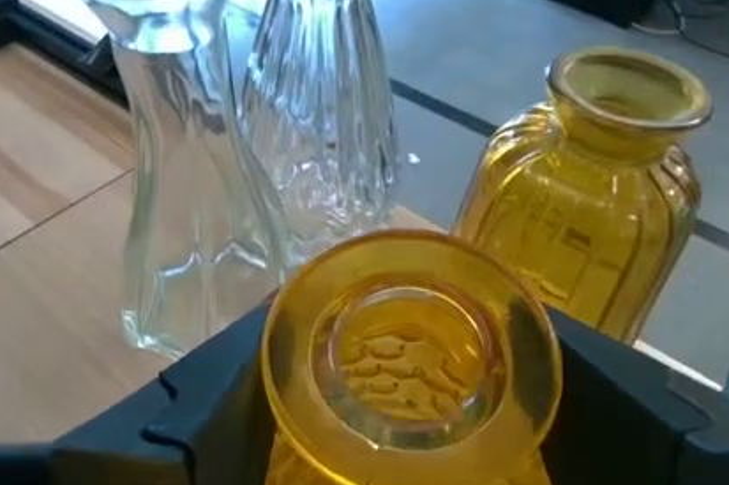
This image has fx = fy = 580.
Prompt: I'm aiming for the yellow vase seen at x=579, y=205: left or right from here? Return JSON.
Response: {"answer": "right"}

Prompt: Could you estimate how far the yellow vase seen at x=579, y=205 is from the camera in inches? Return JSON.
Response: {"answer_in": 5.4}

